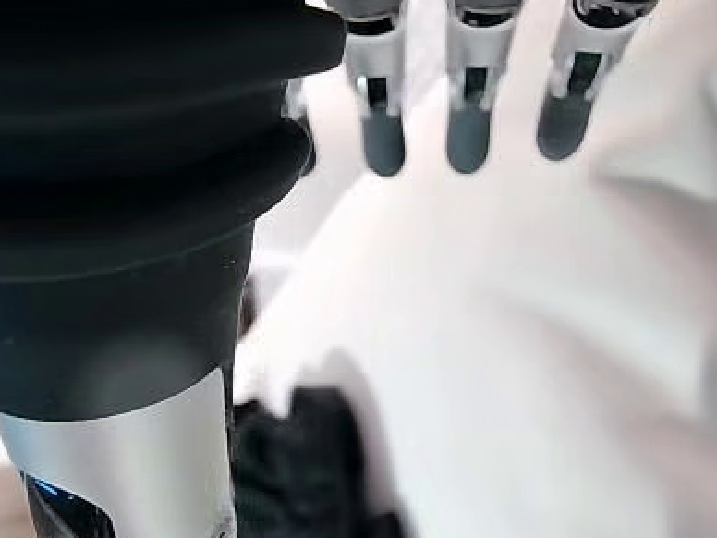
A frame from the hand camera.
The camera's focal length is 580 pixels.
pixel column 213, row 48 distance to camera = 2.1 in.
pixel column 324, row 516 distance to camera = 12.8 in.
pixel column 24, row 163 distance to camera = 2.0 in.
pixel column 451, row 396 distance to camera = 12.5 in.
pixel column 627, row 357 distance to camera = 11.3 in.
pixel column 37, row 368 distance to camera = 2.4 in.
